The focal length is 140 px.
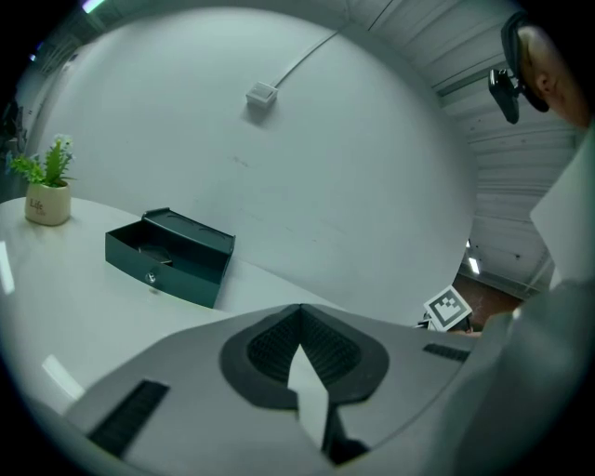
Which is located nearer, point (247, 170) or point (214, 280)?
point (214, 280)

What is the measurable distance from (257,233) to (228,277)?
0.192 meters

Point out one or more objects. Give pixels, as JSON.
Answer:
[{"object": "cable box", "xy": [262, 92]}]

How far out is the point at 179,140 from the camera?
0.360 m

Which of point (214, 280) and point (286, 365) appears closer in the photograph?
point (286, 365)

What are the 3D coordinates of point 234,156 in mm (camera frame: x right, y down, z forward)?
(-217, -277, 423)

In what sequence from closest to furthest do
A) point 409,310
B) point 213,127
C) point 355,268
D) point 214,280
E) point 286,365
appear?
point 286,365 < point 214,280 < point 213,127 < point 355,268 < point 409,310

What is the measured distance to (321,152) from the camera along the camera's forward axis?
0.480 metres

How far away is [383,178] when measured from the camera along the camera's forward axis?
550 millimetres

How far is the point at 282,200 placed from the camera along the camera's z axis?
484 millimetres

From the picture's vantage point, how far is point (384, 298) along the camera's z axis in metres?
0.675

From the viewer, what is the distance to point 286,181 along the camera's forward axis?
0.477 metres

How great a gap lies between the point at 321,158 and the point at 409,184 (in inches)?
19.63

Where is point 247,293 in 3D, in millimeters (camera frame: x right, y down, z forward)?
(-123, 140, 322)

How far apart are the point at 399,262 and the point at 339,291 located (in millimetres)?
375

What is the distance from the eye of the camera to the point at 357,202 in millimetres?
542

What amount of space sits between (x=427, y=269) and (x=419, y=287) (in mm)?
137

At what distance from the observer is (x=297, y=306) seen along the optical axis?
10.3 cm
